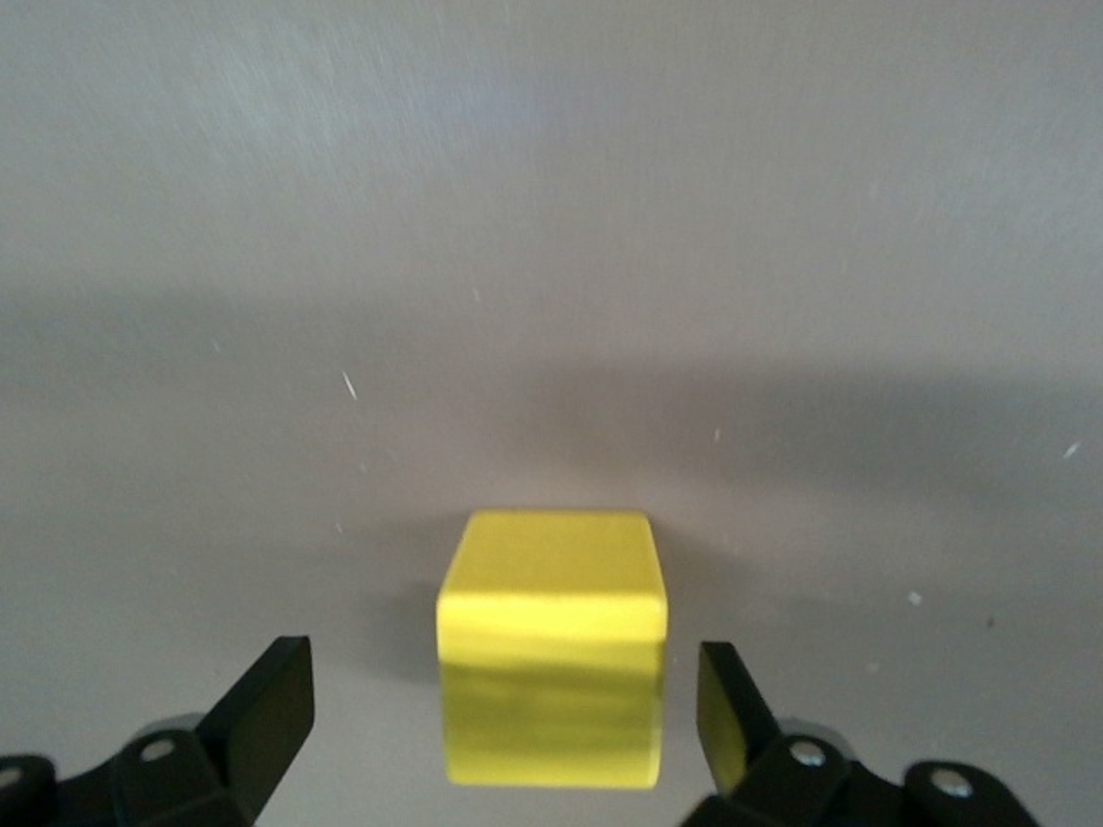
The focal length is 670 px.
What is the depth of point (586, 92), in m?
0.161
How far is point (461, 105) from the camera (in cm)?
16.4
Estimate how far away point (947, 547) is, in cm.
18.2
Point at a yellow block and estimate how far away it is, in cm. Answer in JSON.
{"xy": [554, 595], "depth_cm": 14.7}
